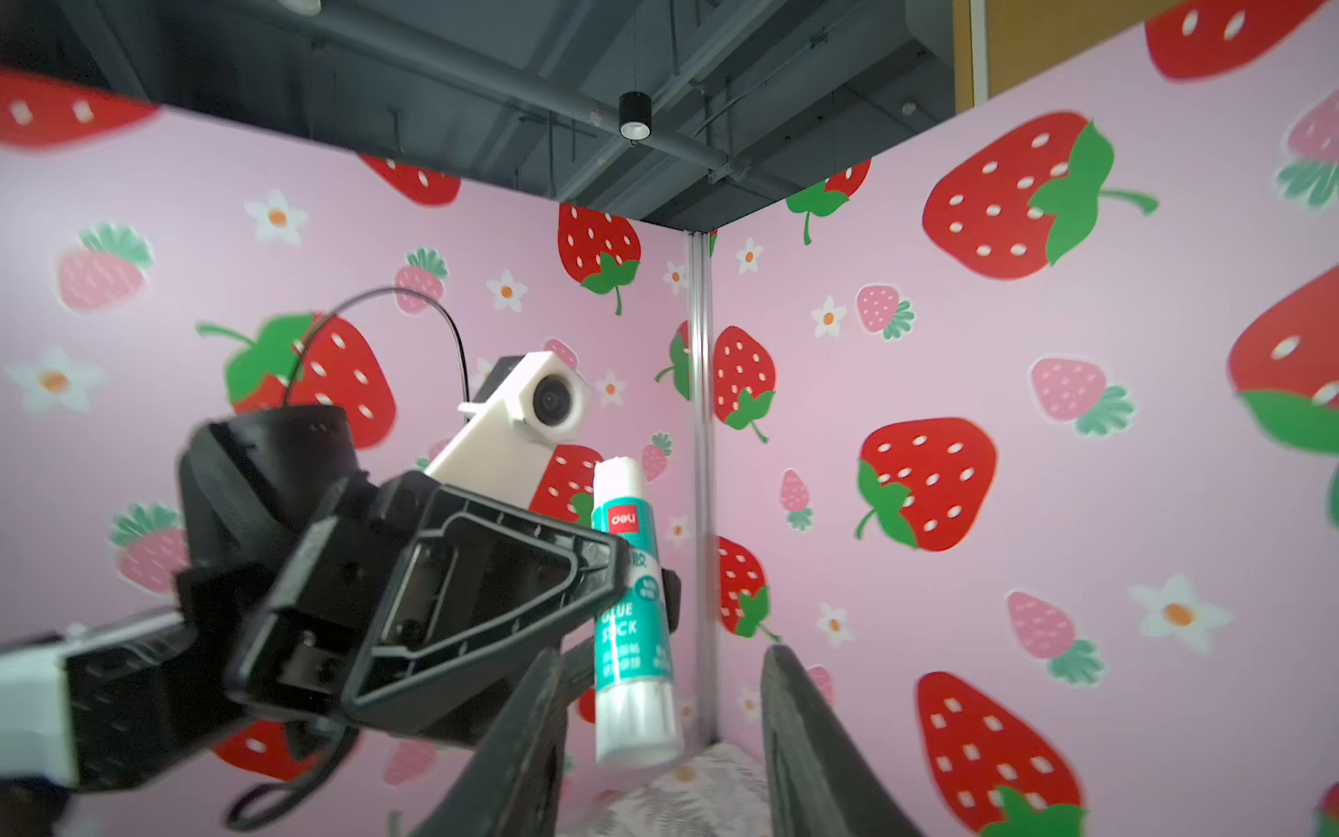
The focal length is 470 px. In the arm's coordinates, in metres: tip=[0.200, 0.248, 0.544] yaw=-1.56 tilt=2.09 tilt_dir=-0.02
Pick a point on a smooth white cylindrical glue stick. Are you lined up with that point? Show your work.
Smooth white cylindrical glue stick: at (639, 739)
Where the gripper would land if lowered straight down: (666, 747)
Gap right in the image ≈ -0.006 m
Gap up in the image ≈ 0.002 m
Image right, in the arm's axes = (cos(yaw), sin(yaw)) = (cos(-1.56), sin(-1.56)) = (0.011, -1.000)
Image up, in the arm's axes = (-sin(yaw), cos(yaw)) = (1.000, 0.011)
Move = gap right · image right + gap up · image up = -0.006 · (0.011, -1.000) + 0.002 · (1.000, 0.011) = (0.002, 0.006) m
Goal = tip + move = (0.200, 0.248) + (0.002, 0.006) = (0.202, 0.254) m
Length of the move = √(0.002² + 0.006²) = 0.006 m
Lined up (within 0.02 m)? 0.006 < 0.02, so yes
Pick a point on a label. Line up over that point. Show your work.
Label: at (634, 623)
Where the gripper would land if lowered straight down: (666, 747)
Gap right in the image ≈ -0.007 m
Gap up in the image ≈ 0.017 m
Image right, in the arm's axes = (cos(yaw), sin(yaw)) = (cos(-1.56), sin(-1.56)) = (0.011, -1.000)
Image up, in the arm's axes = (-sin(yaw), cos(yaw)) = (1.000, 0.011)
Move = gap right · image right + gap up · image up = -0.007 · (0.011, -1.000) + 0.017 · (1.000, 0.011) = (0.017, 0.007) m
Goal = tip + move = (0.200, 0.248) + (0.017, 0.007) = (0.217, 0.255) m
Length of the move = √(0.017² + 0.007²) = 0.018 m
Lined up before moving (within 0.02 m)? 0.018 < 0.02, so yes
